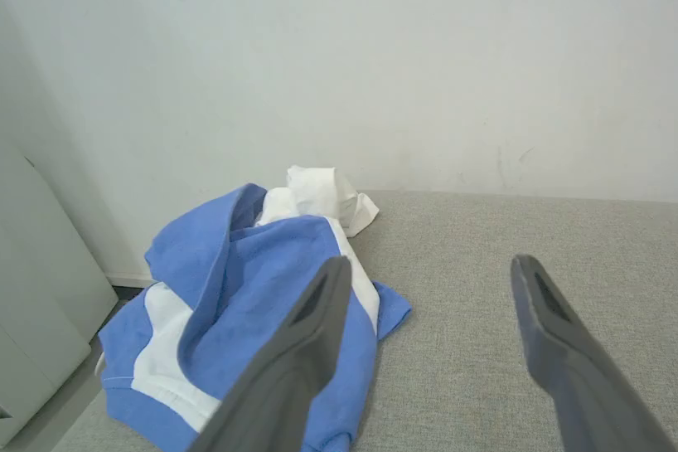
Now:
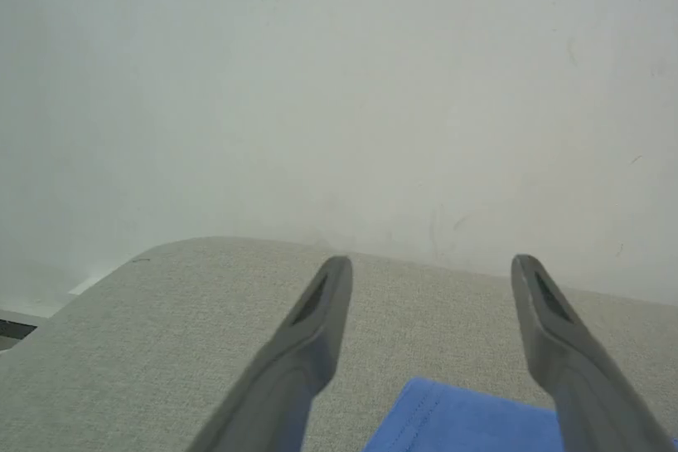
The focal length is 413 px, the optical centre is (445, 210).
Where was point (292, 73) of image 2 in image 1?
[357, 37]
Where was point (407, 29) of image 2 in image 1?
out of view
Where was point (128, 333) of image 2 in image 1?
hidden
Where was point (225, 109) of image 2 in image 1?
[305, 80]
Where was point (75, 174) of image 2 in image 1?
[192, 156]
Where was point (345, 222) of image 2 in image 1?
[420, 167]
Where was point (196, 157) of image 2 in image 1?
[287, 126]
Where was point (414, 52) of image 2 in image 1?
out of view
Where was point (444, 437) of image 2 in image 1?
hidden
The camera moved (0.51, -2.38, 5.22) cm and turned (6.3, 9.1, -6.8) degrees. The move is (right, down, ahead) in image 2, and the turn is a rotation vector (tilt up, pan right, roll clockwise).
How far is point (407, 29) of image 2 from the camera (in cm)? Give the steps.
In image 1: out of view, so can't triangulate
Depth by eye: about 46.1 cm
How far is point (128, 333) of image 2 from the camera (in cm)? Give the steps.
In image 1: hidden, so can't triangulate
Depth by eye: about 29.0 cm
